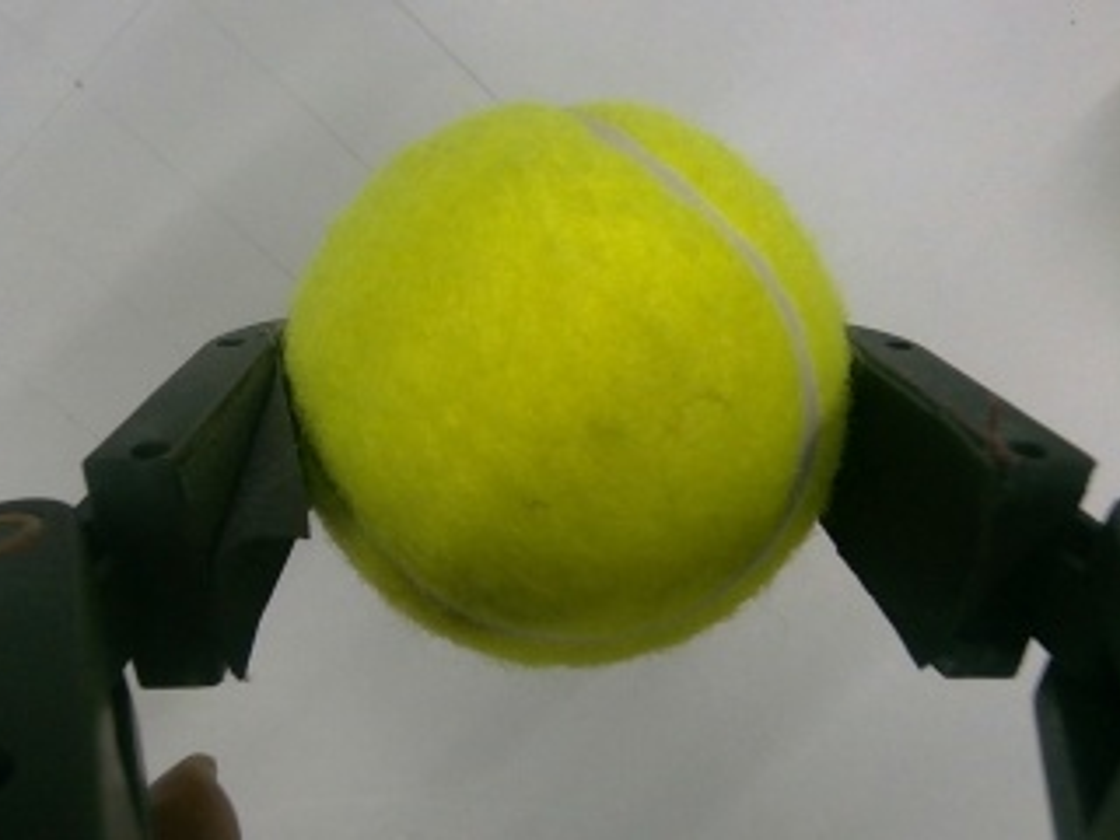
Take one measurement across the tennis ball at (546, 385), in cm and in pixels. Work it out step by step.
True size ≈ 6.6 cm
Endpoints: (292, 385), (845, 385)
Size in the image = 845 - 292 = 553 px
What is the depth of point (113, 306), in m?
0.17
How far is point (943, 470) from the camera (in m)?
0.08
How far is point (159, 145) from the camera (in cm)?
16.7
